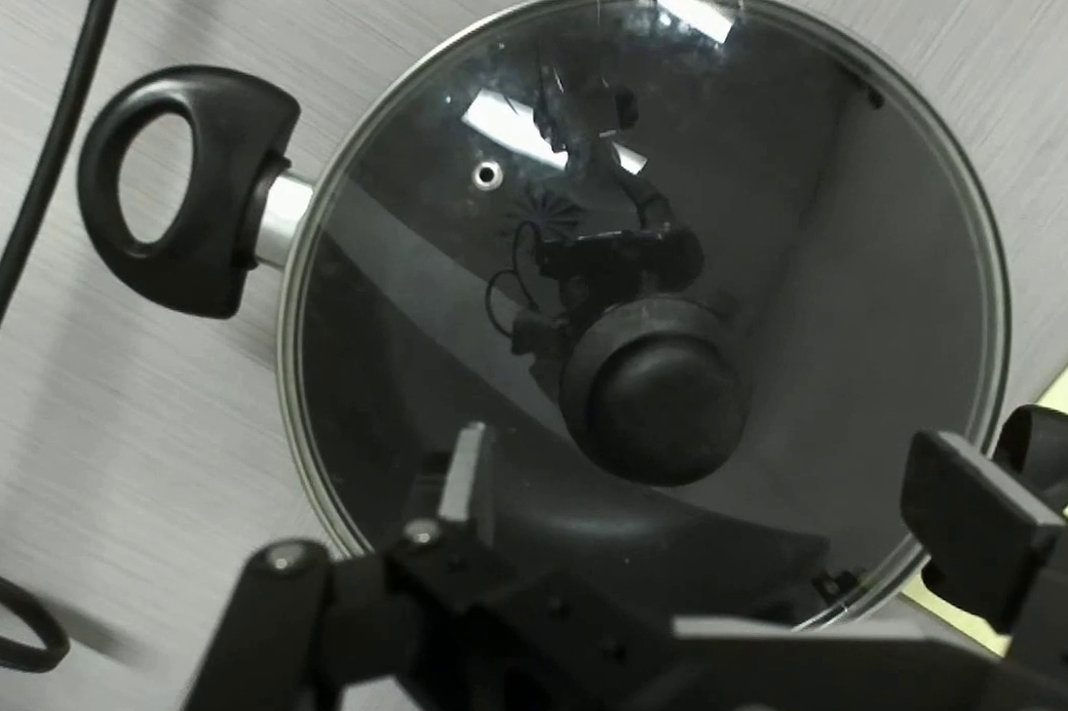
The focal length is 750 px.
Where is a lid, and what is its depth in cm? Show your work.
Position in the image: (647, 258)
Endpoints: (290, 268), (1007, 334)
Size in pixels = sqrt((1007 - 290)^2 + (334 - 268)^2) = 720 px
Physical size ≈ 24.2 cm
Depth = focal length * physical size / size in pixels = 750 * 24.2 / 720 = 25.2 cm
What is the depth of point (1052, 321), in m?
0.37
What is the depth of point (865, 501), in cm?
28.6
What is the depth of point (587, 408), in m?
0.22
